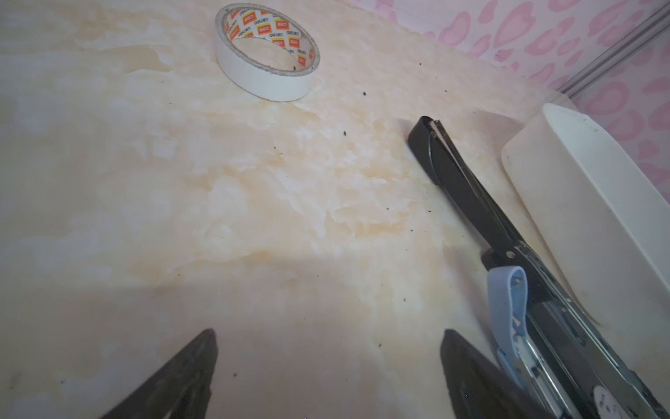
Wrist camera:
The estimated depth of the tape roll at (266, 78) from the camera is 0.191 metres.
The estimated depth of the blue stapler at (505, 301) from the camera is 0.160 metres.
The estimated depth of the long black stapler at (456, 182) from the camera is 0.223 metres.
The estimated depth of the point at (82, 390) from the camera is 0.097 metres.
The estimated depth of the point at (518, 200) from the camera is 0.287 metres.
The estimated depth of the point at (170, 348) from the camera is 0.113 metres.
